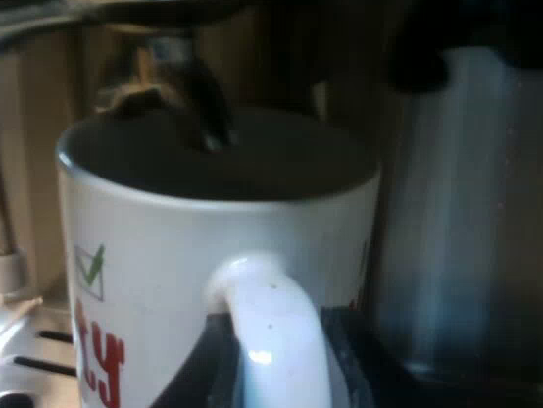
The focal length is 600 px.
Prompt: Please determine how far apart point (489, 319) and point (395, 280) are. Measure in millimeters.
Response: 33 millimeters.

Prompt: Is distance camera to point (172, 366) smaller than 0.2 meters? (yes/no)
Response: Yes.

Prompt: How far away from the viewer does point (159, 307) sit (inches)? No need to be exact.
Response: 5 inches.

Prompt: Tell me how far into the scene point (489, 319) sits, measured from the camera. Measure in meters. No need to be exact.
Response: 0.20 meters.

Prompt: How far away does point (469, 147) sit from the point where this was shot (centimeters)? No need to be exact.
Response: 18 centimeters.

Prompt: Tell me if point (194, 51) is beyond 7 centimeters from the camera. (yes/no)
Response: Yes.

